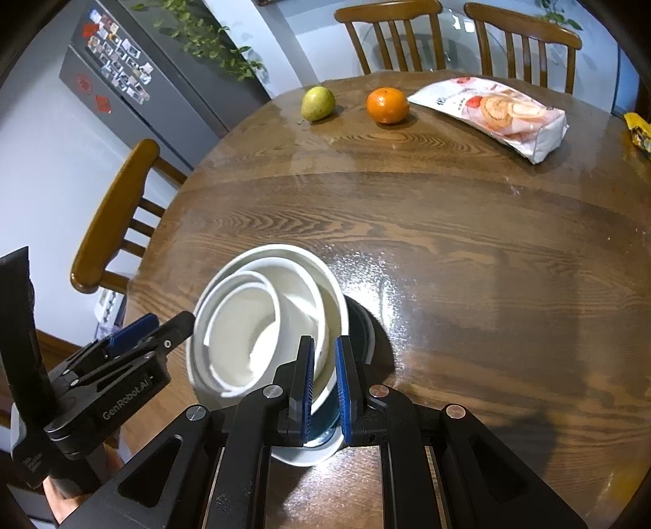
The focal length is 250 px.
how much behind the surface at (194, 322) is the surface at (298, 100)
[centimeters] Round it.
The surface at (298, 100) is farther by 28 cm.
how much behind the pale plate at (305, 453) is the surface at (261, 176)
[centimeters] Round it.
The surface at (261, 176) is farther by 19 cm.
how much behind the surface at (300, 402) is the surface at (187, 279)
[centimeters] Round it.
The surface at (187, 279) is farther by 26 cm.
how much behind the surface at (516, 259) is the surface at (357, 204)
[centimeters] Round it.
The surface at (357, 204) is farther by 9 cm.
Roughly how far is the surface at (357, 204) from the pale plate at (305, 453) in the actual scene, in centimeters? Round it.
They're about 25 cm apart.
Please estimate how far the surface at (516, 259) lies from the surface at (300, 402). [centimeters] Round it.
Close to 22 cm.
